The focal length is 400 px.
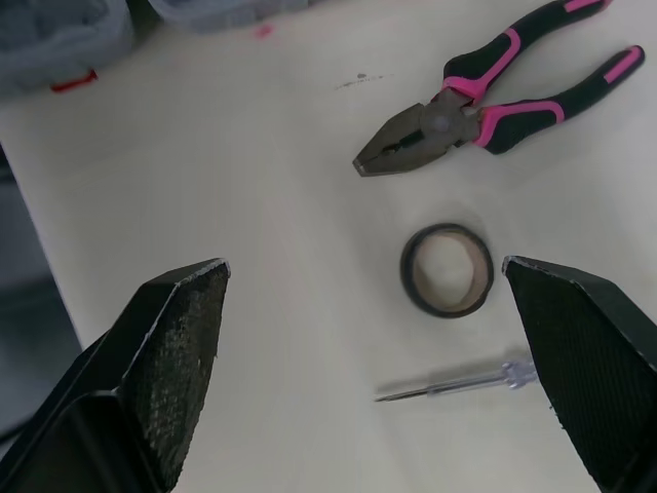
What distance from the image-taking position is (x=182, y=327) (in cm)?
7.2

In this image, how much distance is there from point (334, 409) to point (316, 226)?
0.081 metres

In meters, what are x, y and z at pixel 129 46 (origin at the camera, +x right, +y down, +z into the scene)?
(-0.086, -0.086, 0.171)

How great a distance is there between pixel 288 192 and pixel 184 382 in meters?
0.121

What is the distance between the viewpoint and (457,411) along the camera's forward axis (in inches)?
7.15

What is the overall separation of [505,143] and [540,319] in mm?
129

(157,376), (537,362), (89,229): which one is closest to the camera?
(157,376)

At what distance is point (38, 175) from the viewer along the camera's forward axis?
6.66 inches

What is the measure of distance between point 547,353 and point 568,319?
11 millimetres

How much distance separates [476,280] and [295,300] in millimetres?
85

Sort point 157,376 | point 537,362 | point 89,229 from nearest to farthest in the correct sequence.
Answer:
point 157,376 < point 537,362 < point 89,229

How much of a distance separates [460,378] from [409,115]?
122 mm

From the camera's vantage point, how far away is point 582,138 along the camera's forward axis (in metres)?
0.198

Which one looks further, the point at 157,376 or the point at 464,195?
the point at 464,195

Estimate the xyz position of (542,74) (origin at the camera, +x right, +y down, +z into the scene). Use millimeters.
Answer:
(106, -85, 198)

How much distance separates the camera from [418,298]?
18.5cm

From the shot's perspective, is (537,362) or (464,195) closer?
(537,362)

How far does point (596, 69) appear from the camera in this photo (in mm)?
201

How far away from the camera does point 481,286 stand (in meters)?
0.188

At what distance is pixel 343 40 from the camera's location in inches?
7.49

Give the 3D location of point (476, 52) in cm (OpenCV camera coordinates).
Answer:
(6.9, -9.1, 18.9)

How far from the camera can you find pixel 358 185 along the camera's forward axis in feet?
0.611
